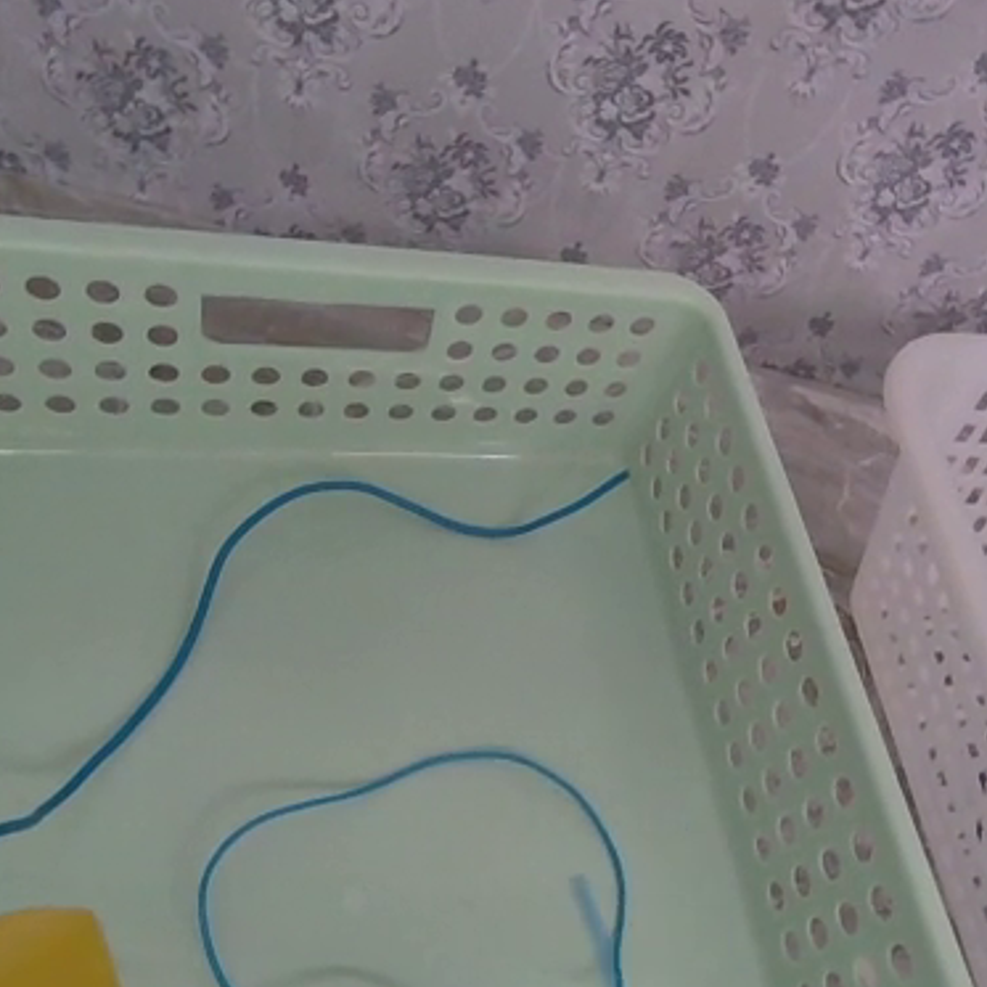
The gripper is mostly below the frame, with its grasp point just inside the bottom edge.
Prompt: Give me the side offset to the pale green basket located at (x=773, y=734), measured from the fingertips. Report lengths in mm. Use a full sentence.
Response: To line the gripper up with the pale green basket located at (x=773, y=734), it needs to move 44 mm right.

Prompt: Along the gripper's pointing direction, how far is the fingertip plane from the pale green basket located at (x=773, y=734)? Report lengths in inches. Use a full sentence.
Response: The forward offset of the pale green basket located at (x=773, y=734) from the gripper's fingertips along the gripper's pointing direction is 7.4 in.

